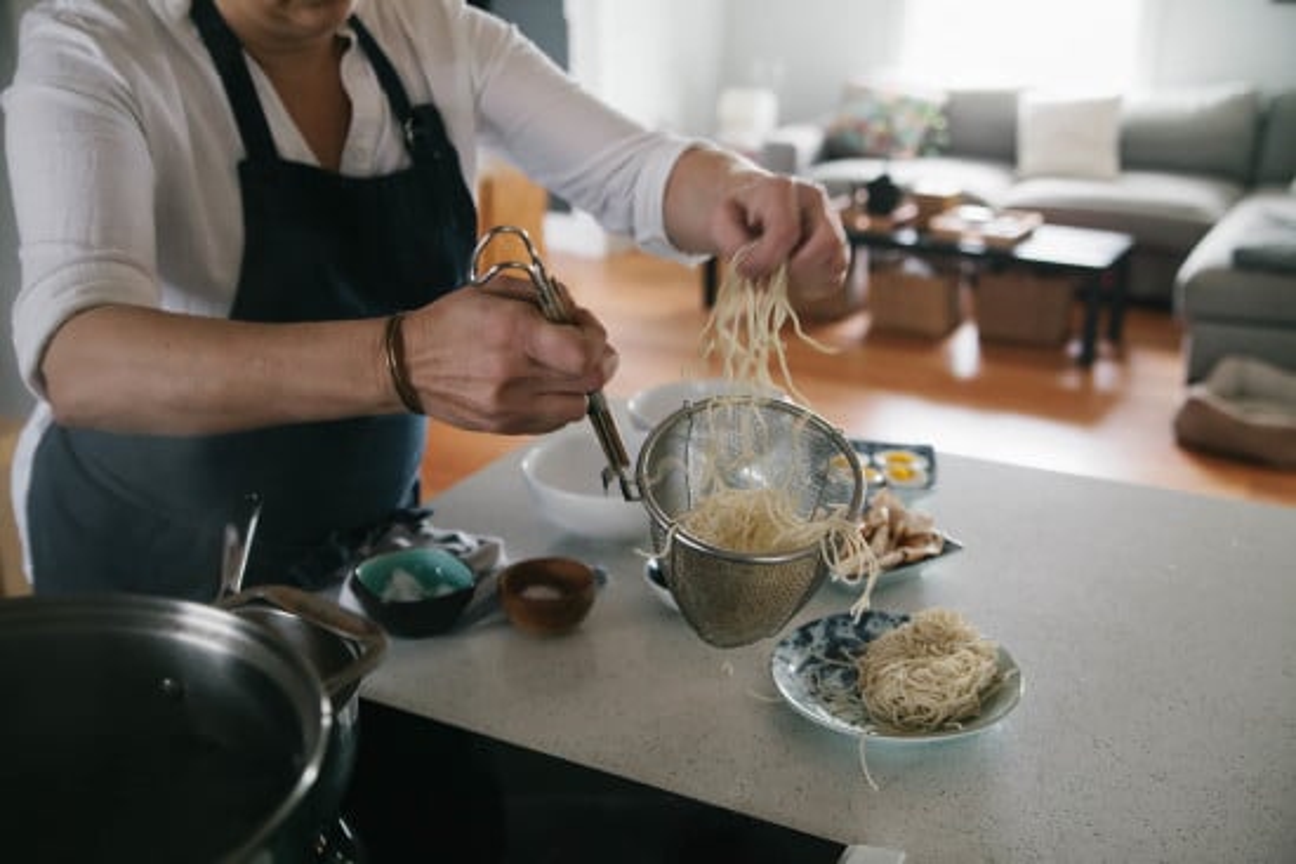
- What would the white ceramic bowl at x=679, y=396 measure tip to tip?
A) 0.31 m
B) 0.15 m
- B
- The length of the blue patterned plate at x=840, y=683 is what?
A) 0.09 m
B) 0.04 m
C) 0.02 m
D) 0.19 m
- D
- Check whether the width of the wire mesh strainer at x=743, y=464 is under 0.1 m.
A) Yes
B) No
- B
- Roughly how far is the white ceramic bowl at x=679, y=396 from the blue patterned plate at x=840, y=683 in the actual scene?
A) 0.43 m
B) 0.77 m
C) 0.24 m
- A
- I'm trying to figure out if the stainless steel pot at x=328, y=660 or the wire mesh strainer at x=743, y=464 is closer to the camera. Which?
A) the stainless steel pot
B) the wire mesh strainer
- A
- Estimate the true distance between the wire mesh strainer at x=743, y=464 and the stainless steel pot at x=328, y=660.
A) 0.22 m
B) 0.78 m
C) 0.41 m
- C
- What distance is the blue patterned plate at x=840, y=683 from the camera at?
A) 2.88 m
B) 1.43 m
C) 2.03 m
- B
- please estimate depth for the white ceramic bowl at x=679, y=396
A) 2.73 m
B) 1.78 m
- B
